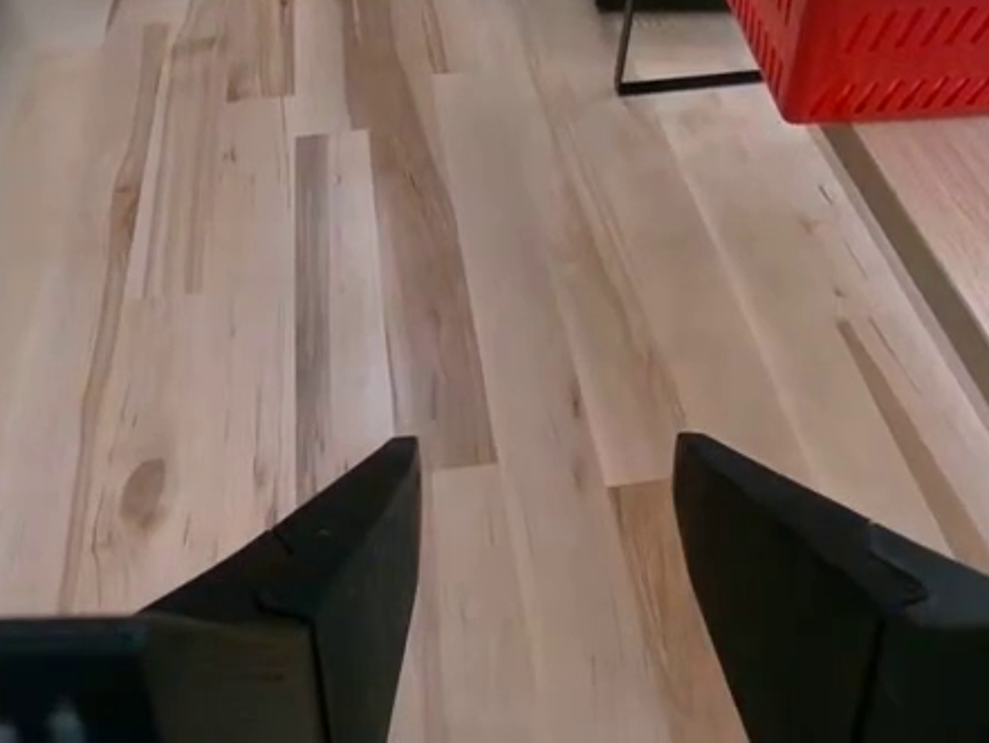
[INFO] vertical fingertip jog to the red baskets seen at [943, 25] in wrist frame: 0.068 meters up.
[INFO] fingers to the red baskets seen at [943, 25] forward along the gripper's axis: 0.117 meters.
